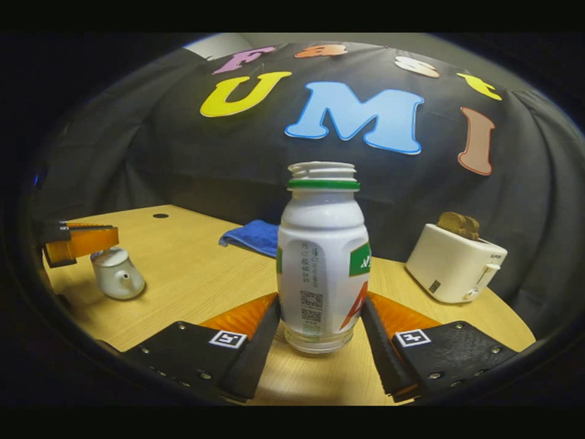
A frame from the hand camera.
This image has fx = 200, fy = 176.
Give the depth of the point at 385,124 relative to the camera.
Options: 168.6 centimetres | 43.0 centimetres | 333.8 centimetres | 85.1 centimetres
43.0 centimetres
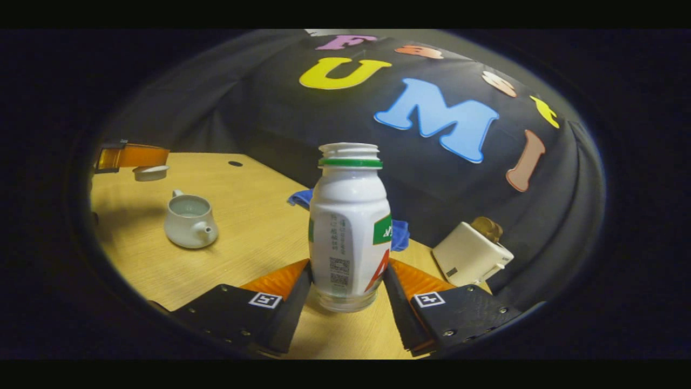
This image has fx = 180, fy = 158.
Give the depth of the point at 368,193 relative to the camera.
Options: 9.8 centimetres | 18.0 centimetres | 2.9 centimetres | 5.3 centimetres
9.8 centimetres
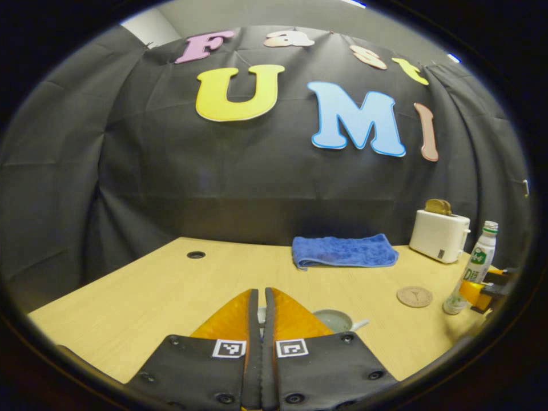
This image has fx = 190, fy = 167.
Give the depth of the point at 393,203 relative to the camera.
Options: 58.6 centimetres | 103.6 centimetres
58.6 centimetres
